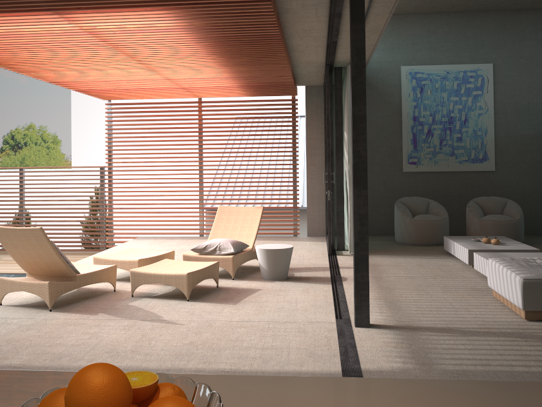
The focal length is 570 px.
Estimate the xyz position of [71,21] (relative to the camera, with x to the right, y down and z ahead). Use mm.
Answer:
(-1930, -1752, 5352)

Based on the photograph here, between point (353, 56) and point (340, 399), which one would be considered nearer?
point (340, 399)

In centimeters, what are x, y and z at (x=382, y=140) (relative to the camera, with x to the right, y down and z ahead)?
(217, -122, 1105)

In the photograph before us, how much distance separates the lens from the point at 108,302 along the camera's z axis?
5918 millimetres

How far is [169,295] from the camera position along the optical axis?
625 centimetres

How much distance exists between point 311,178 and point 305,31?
4.85 m

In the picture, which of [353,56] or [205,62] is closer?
[353,56]

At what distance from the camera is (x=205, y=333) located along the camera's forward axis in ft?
15.8

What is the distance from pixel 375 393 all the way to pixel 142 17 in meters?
4.76

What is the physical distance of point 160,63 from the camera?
7.55m

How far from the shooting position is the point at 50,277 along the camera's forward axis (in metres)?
6.01

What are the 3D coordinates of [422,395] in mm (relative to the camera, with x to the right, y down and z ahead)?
(292, 369, 1137)

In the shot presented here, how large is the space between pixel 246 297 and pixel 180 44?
115 inches

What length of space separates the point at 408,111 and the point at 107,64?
5.97 meters

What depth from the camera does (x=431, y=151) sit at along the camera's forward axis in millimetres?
10960

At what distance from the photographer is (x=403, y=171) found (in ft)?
36.2

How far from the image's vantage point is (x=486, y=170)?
10.9 meters

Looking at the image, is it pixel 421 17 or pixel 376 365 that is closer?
pixel 376 365

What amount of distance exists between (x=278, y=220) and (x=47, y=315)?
20.9 feet

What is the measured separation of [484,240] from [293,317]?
12.9 ft

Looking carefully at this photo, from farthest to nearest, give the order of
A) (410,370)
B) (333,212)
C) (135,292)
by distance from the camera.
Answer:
(333,212), (135,292), (410,370)

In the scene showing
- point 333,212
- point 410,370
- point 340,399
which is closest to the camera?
point 340,399

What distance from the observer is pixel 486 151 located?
35.7 feet
